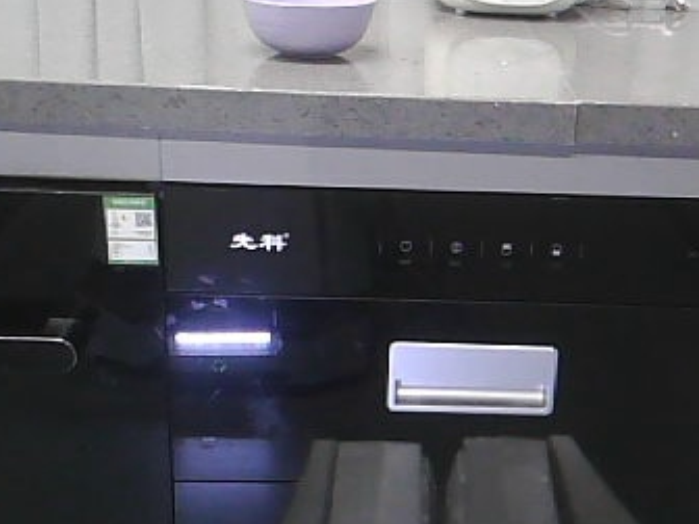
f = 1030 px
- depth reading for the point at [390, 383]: 100.7 cm
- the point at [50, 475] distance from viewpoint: 105.1 cm
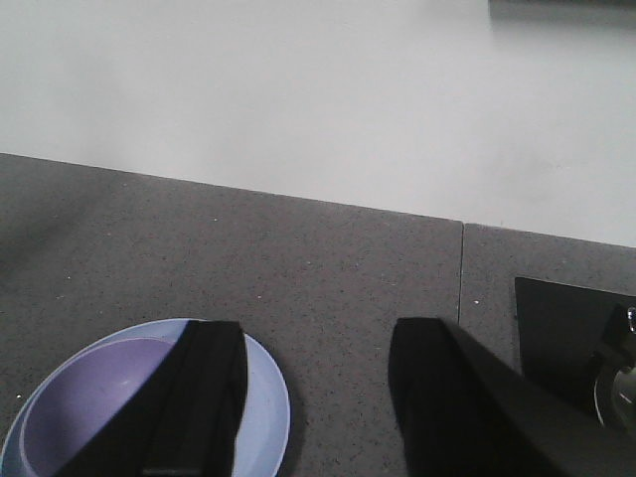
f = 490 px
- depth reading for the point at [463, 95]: 59.6 cm
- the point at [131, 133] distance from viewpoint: 76.2 cm
